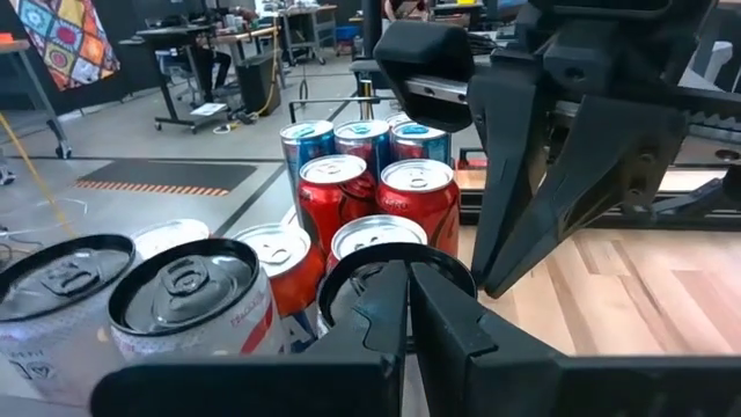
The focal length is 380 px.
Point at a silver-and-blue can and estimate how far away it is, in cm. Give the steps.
Pixel: (361, 137)
Opposite edges: (338, 152), (389, 149)
Size in the image = √((389 - 338)² + (152 - 149)²) = 51 px
Actual size ≈ 4.8 cm
Distance = focal length · actual size / size in the image = 380 · 4.8 / 51 = 35.8 cm
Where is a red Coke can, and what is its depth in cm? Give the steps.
Pixel: (336, 184)
Opposite edges: (302, 220), (366, 166)
Size in the image = √((366 - 302)² + (220 - 166)²) = 84 px
Actual size ≈ 6.7 cm
Distance = focal length · actual size / size in the image = 380 · 6.7 / 84 = 30.3 cm
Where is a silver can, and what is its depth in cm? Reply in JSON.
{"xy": [191, 305], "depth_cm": 13.3}
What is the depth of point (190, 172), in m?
2.97
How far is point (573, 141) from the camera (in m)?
0.13
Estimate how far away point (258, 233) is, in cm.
23.2
